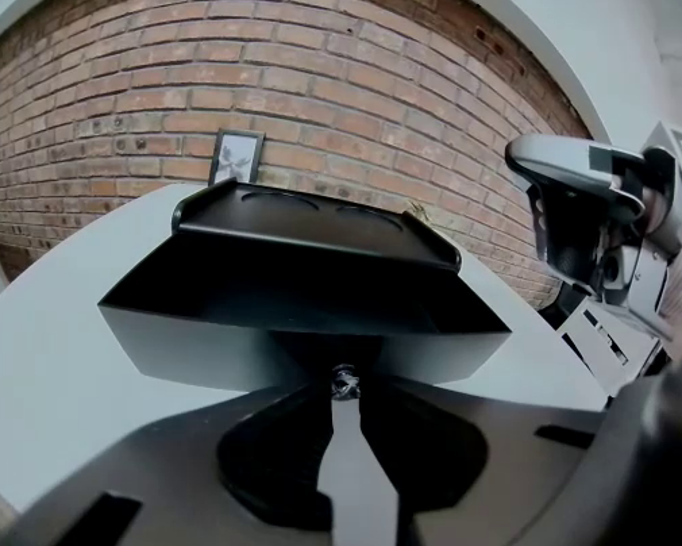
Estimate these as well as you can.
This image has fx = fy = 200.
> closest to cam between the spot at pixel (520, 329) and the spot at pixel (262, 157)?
The spot at pixel (520, 329).
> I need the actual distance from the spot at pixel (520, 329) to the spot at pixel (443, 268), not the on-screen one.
8.6 inches.
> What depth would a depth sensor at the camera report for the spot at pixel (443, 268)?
6.7 inches.
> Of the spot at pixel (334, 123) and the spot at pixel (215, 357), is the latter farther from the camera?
No.
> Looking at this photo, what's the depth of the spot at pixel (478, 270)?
15.9 inches.
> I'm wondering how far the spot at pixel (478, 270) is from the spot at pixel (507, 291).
3.0 inches.
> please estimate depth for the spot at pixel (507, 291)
13.9 inches.
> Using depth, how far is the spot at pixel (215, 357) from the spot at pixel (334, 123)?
20.2 inches.
